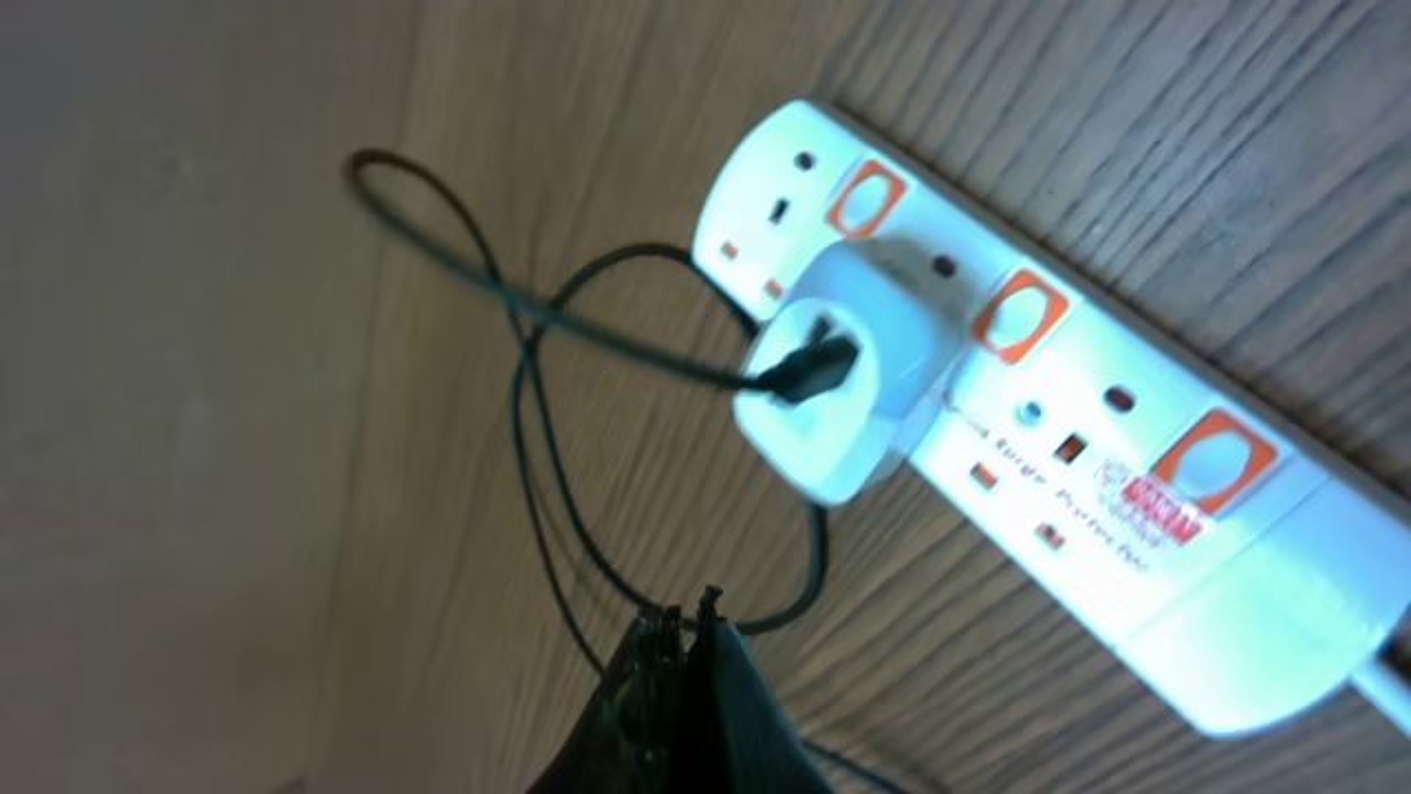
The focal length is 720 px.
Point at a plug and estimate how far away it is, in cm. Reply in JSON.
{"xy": [854, 349], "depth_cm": 18.0}
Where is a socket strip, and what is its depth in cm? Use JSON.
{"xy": [1207, 537], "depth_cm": 16.7}
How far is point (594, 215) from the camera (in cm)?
33.6
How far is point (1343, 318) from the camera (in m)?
0.162
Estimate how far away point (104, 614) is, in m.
0.578
